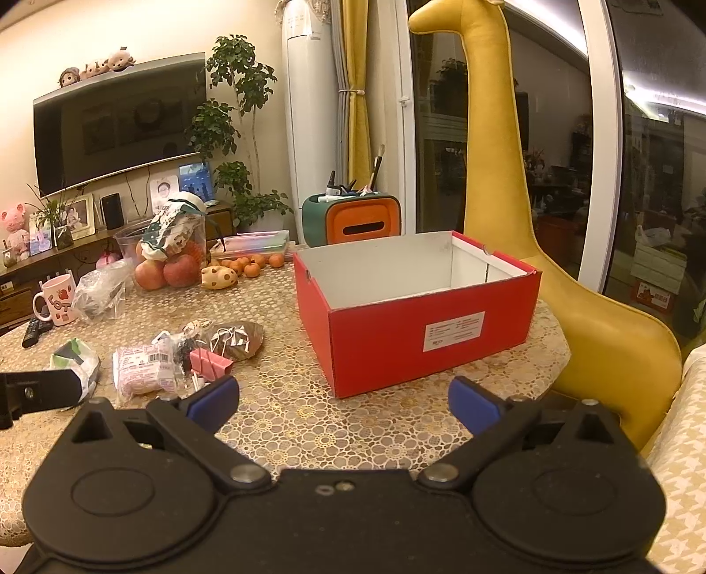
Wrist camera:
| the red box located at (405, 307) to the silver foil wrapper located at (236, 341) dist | 22.8 centimetres |
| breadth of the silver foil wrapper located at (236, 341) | 5.0 centimetres |
